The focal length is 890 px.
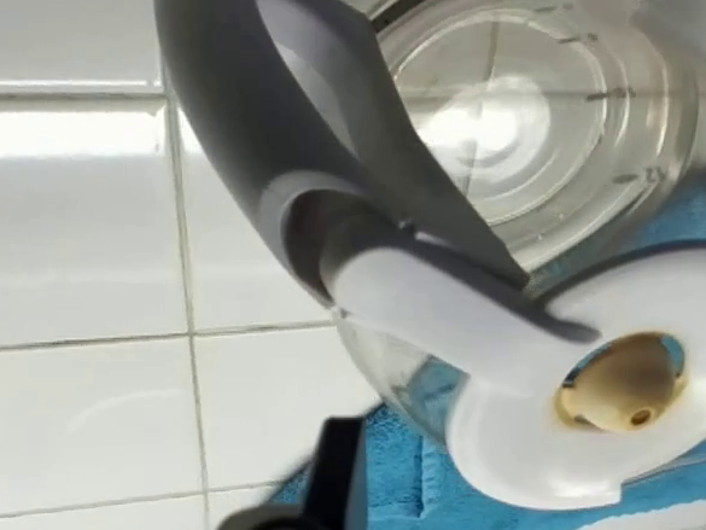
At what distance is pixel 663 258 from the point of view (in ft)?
0.68

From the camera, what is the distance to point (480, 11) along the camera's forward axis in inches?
12.07

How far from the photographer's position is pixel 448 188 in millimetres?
217

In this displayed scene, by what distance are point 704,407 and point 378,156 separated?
0.12 meters

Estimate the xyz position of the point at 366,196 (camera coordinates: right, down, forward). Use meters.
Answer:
(0.003, -0.014, 0.188)

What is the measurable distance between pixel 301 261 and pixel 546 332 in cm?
5.8

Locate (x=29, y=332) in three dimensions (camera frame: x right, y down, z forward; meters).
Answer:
(-0.129, 0.028, 0.369)

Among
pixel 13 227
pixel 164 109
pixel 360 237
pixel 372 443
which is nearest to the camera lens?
pixel 360 237

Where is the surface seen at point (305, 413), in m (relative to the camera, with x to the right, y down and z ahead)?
(-0.022, 0.072, 0.430)

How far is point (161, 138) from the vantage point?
0.32 m

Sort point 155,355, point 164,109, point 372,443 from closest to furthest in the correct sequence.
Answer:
point 164,109, point 155,355, point 372,443

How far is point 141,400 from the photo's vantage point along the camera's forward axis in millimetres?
406

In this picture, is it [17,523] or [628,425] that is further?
[17,523]

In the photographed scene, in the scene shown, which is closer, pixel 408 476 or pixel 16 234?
pixel 16 234

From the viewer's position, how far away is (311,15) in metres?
0.25

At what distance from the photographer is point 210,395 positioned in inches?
16.20

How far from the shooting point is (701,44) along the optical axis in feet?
1.09

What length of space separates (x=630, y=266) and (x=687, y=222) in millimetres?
33

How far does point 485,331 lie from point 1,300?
228mm

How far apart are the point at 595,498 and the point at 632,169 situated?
0.16 meters

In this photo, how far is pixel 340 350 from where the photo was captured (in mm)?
407

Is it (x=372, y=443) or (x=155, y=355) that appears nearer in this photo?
(x=155, y=355)

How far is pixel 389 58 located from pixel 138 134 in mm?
91
